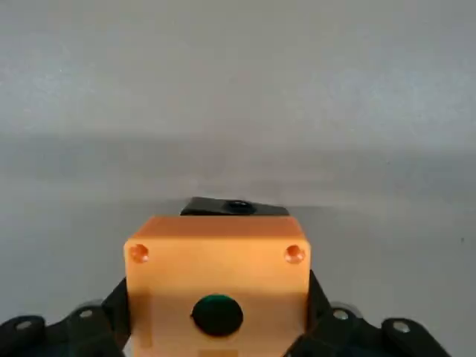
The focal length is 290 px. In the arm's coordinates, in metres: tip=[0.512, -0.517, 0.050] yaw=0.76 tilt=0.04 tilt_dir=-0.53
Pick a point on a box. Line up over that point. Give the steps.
Box: pixel (218, 297)
Spot straight below the gripper: (224, 276)
Error right in the picture ~ -0.001 m
Error up in the picture ~ 0.009 m, after correcting for the viewing angle (in raw pixels, the point is below the landing spot)
Picture right, in the arm's axes = (cos(yaw), sin(yaw)) = (cos(0.76), sin(0.76)) = (0.725, 0.689)
Picture up, in the arm's axes = (-sin(yaw), cos(yaw)) = (-0.689, 0.725)
Move = error right * picture right + error up * picture up = -0.001 * (0.725, 0.689) + 0.009 * (-0.689, 0.725) = (-0.007, 0.006) m
New position = tip + move = (0.512, -0.517) + (-0.007, 0.006) = (0.505, -0.511) m
Distance to move = sqrt((-0.007)**2 + 0.006**2) = 0.009 m
Lined up before the move (within 0.02 m)? 0.009 < 0.02, so yes
